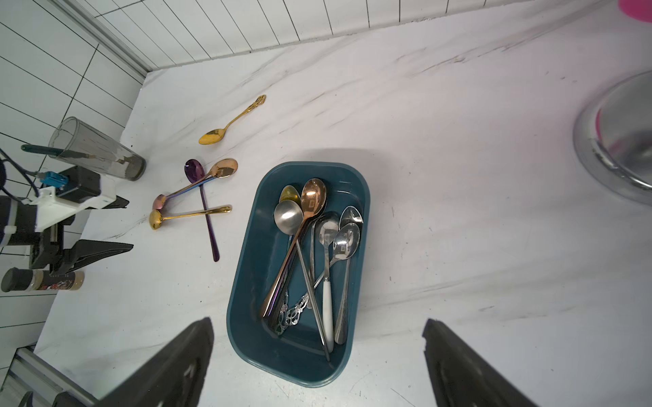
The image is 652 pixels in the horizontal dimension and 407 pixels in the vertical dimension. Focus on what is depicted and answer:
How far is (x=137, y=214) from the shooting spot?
1.670 feet

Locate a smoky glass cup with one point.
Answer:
(95, 152)

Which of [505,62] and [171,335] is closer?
[505,62]

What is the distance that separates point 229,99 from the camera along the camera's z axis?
515 mm

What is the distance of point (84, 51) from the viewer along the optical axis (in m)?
0.573

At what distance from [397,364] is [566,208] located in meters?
0.259

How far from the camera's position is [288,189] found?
355 mm

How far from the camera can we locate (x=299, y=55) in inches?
18.84

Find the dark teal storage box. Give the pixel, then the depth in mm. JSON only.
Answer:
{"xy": [253, 247], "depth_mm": 330}

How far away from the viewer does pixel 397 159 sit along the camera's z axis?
1.133ft

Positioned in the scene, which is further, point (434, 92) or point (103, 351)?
point (103, 351)

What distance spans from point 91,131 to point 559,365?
2.535 ft

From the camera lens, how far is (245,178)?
0.434 metres

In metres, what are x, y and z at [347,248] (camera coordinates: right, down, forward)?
(0.043, 0.058, 0.314)

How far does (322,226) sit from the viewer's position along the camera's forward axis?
13.64 inches

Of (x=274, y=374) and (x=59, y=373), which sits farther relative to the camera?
(x=59, y=373)

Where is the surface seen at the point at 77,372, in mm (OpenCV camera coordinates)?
(-462, 305, 439)

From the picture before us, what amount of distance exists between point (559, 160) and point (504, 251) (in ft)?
0.412

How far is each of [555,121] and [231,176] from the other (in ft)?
1.640

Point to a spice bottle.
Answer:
(42, 280)
